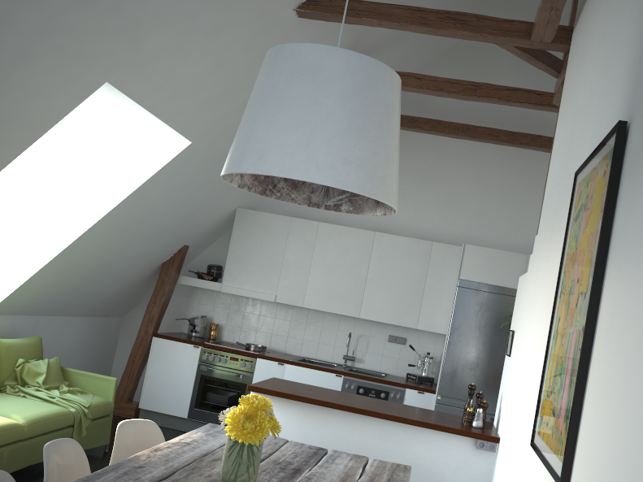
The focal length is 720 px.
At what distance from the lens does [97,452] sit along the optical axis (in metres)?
5.93

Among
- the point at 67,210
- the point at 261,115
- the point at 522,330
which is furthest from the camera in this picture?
the point at 67,210

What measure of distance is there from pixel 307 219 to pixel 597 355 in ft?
19.7

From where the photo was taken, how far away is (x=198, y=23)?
4.43 meters

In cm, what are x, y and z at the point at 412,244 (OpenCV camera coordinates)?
(93, 3, 734)

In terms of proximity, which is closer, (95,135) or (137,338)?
(95,135)

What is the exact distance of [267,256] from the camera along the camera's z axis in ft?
24.9

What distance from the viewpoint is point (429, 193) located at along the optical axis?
784cm

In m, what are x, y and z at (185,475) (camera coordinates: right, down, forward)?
(-0.54, 0.93, 2.85)

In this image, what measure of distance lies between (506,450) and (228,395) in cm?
377

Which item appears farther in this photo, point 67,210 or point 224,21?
point 67,210

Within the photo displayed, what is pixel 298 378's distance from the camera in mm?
7098

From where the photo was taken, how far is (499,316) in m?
6.80

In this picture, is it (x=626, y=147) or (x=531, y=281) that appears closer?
(x=626, y=147)

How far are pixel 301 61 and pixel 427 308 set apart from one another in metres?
4.96

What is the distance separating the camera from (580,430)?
85.8 inches

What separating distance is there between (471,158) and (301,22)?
3.17 m

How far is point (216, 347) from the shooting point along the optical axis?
287 inches

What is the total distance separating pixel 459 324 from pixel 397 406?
197cm

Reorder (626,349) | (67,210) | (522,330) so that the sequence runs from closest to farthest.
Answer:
(626,349) → (522,330) → (67,210)

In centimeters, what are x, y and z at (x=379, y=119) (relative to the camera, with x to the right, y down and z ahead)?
(21, -44, 262)

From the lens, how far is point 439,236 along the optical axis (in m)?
7.76

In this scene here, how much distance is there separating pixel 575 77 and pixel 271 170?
2.31m
